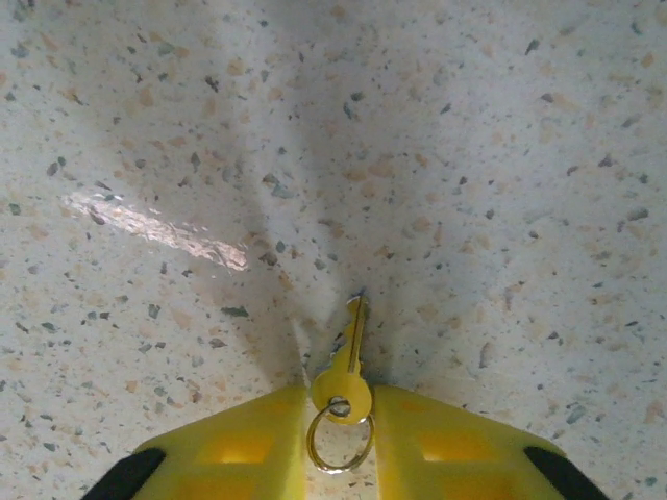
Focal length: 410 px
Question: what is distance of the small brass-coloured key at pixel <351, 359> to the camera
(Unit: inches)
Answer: 3.4 inches

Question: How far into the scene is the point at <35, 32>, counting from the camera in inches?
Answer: 2.8 inches

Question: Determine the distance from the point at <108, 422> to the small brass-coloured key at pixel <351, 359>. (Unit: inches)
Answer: 2.5 inches

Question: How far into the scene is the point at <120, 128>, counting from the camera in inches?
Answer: 3.0 inches

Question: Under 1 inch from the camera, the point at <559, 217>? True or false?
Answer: False

